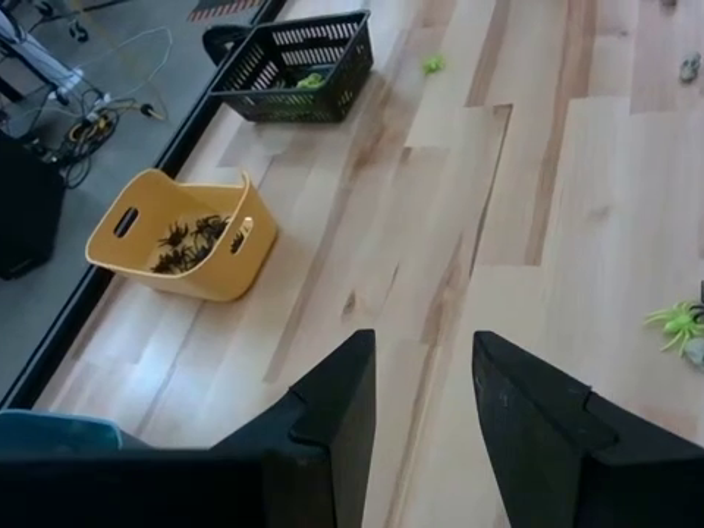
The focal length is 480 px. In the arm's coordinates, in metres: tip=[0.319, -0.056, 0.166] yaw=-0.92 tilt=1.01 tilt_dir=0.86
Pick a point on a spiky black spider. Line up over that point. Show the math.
Spiky black spider: pixel (178, 235)
Going straight down, the gripper lands at: (512, 493)
Offset right in the picture ≈ -0.279 m
Offset up in the picture ≈ 0.246 m
Picture right, in the arm's axes = (cos(yaw), sin(yaw)) = (cos(-0.92), sin(-0.92)) = (0.606, -0.796)
Picture up, in the arm's axes = (-sin(yaw), cos(yaw)) = (0.796, 0.606)
Move = offset right · picture right + offset up · picture up = -0.279 · (0.606, -0.796) + 0.246 · (0.796, 0.606) = (0.027, 0.371) m
Goal = tip + move = (0.319, -0.056) + (0.027, 0.371) = (0.346, 0.315) m
Length of the move = √(0.027² + 0.371²) = 0.372 m
Lined up already (within 0.02 m)? 0.372 ≥ 0.02, so no
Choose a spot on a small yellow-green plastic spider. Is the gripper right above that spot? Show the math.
Small yellow-green plastic spider: pixel (676, 317)
Going straight down, the gripper lands at: (512, 493)
Offset right in the picture ≈ 0.101 m
Offset up in the picture ≈ 0.080 m
Picture right, in the arm's axes = (cos(yaw), sin(yaw)) = (cos(-0.92), sin(-0.92)) = (0.606, -0.796)
Picture up, in the arm's axes = (-sin(yaw), cos(yaw)) = (0.796, 0.606)
Move = offset right · picture right + offset up · picture up = 0.101 · (0.606, -0.796) + 0.080 · (0.796, 0.606) = (0.125, -0.032) m
Goal = tip + move = (0.319, -0.056) + (0.125, -0.032) = (0.444, -0.088) m
Length of the move = √(0.125² + (-0.032)²) = 0.129 m
Lined up (within 0.02 m)? 0.129 ≥ 0.02, so no
